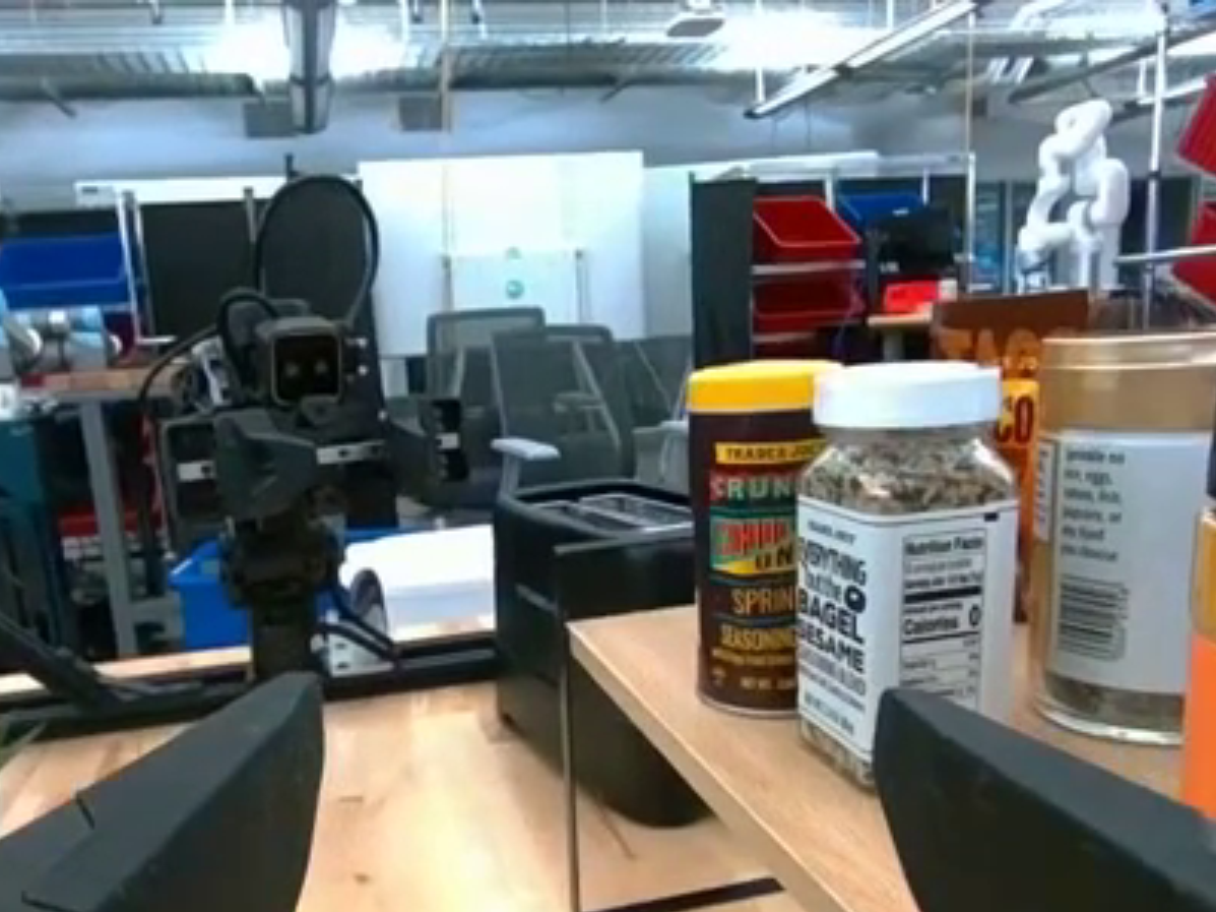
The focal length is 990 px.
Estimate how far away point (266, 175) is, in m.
5.163
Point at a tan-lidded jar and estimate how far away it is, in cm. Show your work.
Pixel: (1129, 385)
Edge pixels: (1140, 739), (1166, 334)
Size in pixels = sqrt((1166 - 1140)**2 + (739 - 334)**2) = 406 px
True size ~ 10.8 cm
Depth = focal length * true size / size in pixels = 990 * 10.8 / 406 = 26.3 cm
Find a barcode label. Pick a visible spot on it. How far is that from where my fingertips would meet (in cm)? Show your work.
Where the fingertips would meet: pixel (609, 724), depth ~ 10.9 cm
Barcode label: pixel (1089, 629), depth ~ 27.2 cm
Ahead = object depth - fingertip depth = 27.2 - 10.9 = 16.3 cm
Right of the fingertips ~ 14.9 cm
Down from the fingertips ~ 0.2 cm
Total distance = sqrt(ahead**2 + right**2 + down**2) = sqrt(16.3**2 + 14.9**2 + 0.2**2) = 22.1 cm
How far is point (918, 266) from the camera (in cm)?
457.3
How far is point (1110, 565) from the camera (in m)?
0.264
